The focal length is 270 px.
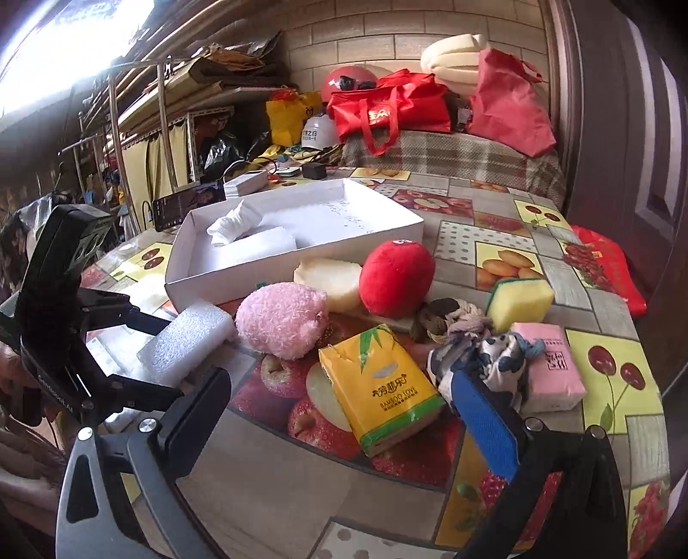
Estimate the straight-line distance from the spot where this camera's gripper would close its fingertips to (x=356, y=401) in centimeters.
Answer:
2.7

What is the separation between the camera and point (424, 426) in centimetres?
13.7

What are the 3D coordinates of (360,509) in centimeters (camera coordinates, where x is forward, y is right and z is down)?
(10.7, 1.0, 11.7)

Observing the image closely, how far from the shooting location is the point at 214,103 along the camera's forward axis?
0.876 m

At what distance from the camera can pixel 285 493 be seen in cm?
11.5

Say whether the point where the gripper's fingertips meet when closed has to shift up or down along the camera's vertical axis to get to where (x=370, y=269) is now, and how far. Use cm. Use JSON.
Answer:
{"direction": "up", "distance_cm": 5.3}

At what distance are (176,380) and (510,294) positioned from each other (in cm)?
27.5

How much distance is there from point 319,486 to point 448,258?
283 millimetres

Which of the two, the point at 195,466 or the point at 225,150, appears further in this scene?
the point at 225,150

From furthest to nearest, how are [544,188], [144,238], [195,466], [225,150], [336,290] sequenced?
[225,150] > [544,188] > [144,238] > [336,290] > [195,466]

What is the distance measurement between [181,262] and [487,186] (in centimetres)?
65.7

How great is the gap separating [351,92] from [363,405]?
0.934 meters

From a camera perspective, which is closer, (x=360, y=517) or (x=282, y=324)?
(x=360, y=517)

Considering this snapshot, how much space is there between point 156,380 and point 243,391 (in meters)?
0.073

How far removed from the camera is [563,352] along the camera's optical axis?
137mm

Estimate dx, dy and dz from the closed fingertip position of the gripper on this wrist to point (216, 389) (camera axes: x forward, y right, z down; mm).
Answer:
(-36, -51, 3)

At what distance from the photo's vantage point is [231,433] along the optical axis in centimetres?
14.6

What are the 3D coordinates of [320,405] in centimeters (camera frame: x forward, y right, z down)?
(16.5, -1.4, 7.5)

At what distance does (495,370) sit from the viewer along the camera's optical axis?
4.70 inches

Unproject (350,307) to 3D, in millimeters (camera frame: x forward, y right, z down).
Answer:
(229, 8, 13)

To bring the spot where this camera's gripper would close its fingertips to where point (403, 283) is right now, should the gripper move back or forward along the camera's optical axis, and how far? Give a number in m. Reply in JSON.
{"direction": "forward", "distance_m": 0.064}

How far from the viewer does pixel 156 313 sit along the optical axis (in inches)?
9.81

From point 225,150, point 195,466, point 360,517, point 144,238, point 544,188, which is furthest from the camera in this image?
point 225,150

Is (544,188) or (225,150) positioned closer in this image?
(544,188)

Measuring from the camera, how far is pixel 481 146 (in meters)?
0.602

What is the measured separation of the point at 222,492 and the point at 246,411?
6.1cm

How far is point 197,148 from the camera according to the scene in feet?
3.318
